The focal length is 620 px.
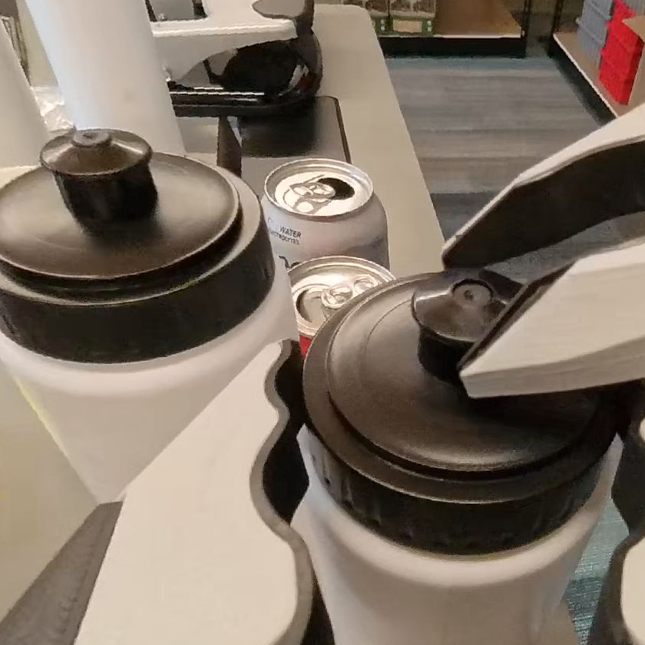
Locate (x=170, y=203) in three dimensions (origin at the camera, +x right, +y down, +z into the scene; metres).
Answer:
(-0.032, -0.025, 0.164)

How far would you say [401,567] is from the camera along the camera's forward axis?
11.3 cm

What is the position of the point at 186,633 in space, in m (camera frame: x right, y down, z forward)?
(-0.015, 0.037, 0.073)

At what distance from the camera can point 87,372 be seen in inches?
6.11

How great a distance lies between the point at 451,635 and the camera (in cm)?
12.7

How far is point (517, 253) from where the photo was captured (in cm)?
13.3

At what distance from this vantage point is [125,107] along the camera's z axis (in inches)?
21.19

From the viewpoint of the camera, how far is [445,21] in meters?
2.97

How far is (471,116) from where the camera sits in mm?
2511

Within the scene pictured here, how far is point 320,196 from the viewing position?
0.34 meters

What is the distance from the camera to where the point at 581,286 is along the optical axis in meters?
0.09
